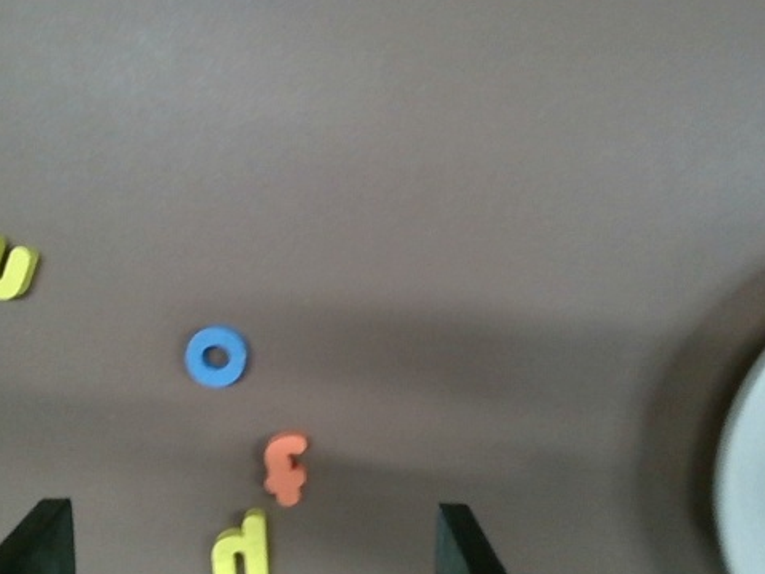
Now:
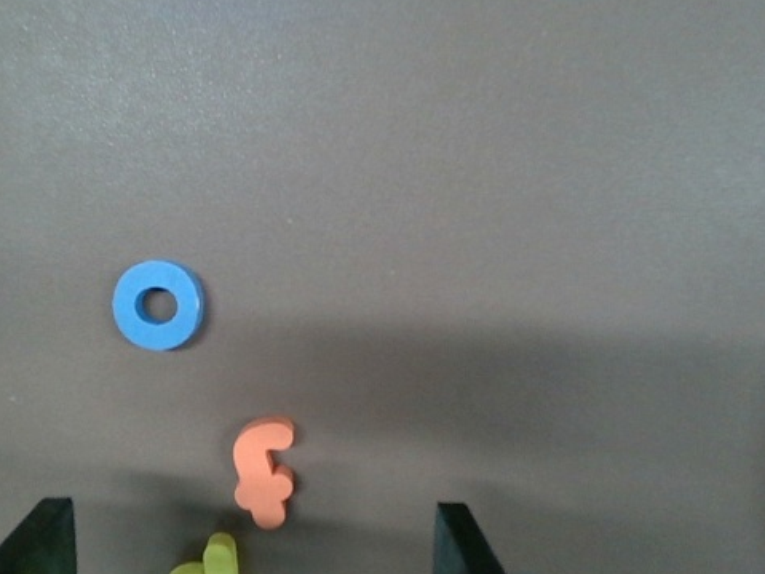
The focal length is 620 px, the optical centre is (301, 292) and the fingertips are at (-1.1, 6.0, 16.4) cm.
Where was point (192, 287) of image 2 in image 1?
[241, 344]
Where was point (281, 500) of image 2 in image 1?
[298, 486]
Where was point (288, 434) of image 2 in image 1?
[302, 443]
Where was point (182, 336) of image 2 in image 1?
[232, 378]
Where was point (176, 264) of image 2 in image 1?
[230, 328]
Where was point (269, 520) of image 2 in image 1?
[288, 500]
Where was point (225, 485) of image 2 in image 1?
[259, 476]
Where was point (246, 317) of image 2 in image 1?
[277, 363]
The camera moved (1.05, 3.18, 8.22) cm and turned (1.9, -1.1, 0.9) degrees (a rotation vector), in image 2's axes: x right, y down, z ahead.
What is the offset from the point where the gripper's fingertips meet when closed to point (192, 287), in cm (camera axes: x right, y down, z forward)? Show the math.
Same point in image 1: (241, 344)
Lens distortion: small
With the camera's turn undone = (241, 344) rotated by (-1.9, 1.1, -0.9) degrees = (254, 366)
Shift in y = 366 - 287 = 79 px
Pixels from centre = 366 - 292 = 74 px
Depth = (focal length * move down - pixels from centre * move ahead) / shift = (620 * 3.18 - 74 * 8.22) / 79 = (1971.6 - 608.28) / 79 = 1363.32 / 79 = 17.3 cm
Right of the camera = (x - centre x) * depth / focal length = (192 - 301) * 17.3 / 620 = -3.0 cm
Down from the camera = (y - centre y) * depth / focal length = (287 - 292) * 17.3 / 620 = -0.1 cm
Offset = (right, down, depth) - fingertips = (-3.0, -0.1, 17.3) - (-1.1, 6.0, 16.4) = (-1.9, -6.1, 0.9) cm
Between the fingers? no
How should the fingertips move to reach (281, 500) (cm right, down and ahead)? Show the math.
Same point in image 1: (298, 486)
Lens distortion: small
With the camera's turn undone = (298, 486) rotated by (-1.9, 1.1, -0.9) degrees = (313, 509)
Shift in x = 313 - 281 = 32 px
Pixels from centre = 313 - 301 = 12 px
Depth = (focal length * move right - pixels from centre * move ahead) / shift = (620 * 1.05 - 12 * 8.22) / 32 = (651 - 98.64) / 32 = 552.36 / 32 = 17.3 cm
Right of the camera = (x - centre x) * depth / focal length = (281 - 301) * 17.3 / 620 = -0.6 cm
Down from the camera = (y - centre y) * depth / focal length = (500 - 292) * 17.3 / 620 = 5.8 cm
Offset = (right, down, depth) - fingertips = (-0.6, 5.8, 17.3) - (-1.1, 6.0, 16.4) = (0.5, -0.2, 0.9) cm
Between the fingers? maybe
